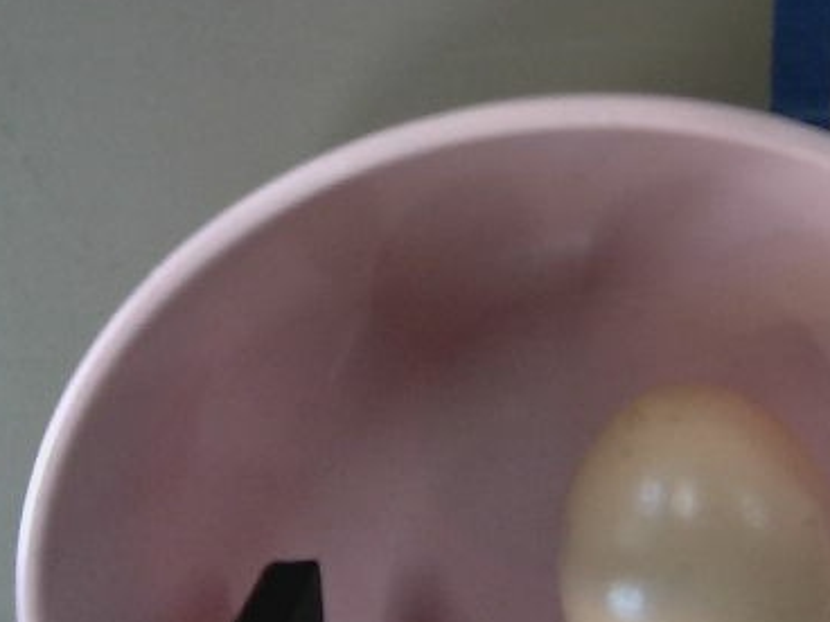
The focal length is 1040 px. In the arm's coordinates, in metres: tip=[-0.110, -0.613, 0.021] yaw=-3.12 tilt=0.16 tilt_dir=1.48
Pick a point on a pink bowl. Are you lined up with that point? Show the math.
Pink bowl: pixel (371, 372)
Where the gripper would land: (634, 582)
Error right in the image ≈ -0.040 m
Error up in the image ≈ 0.032 m
Image right, in the arm's axes = (cos(yaw), sin(yaw)) = (cos(-3.12), sin(-3.12)) = (-1.000, -0.022)
Image up, in the arm's axes = (-sin(yaw), cos(yaw)) = (0.022, -1.000)
Move = error right · image right + error up · image up = -0.040 · (-1.000, -0.022) + 0.032 · (0.022, -1.000) = (0.041, -0.031) m
New position = tip + move = (-0.110, -0.613) + (0.041, -0.031) = (-0.069, -0.644) m
Length of the move = √(0.041² + (-0.031)²) = 0.051 m
Lined up (within 0.02 m)? 0.051 ≥ 0.02, so no
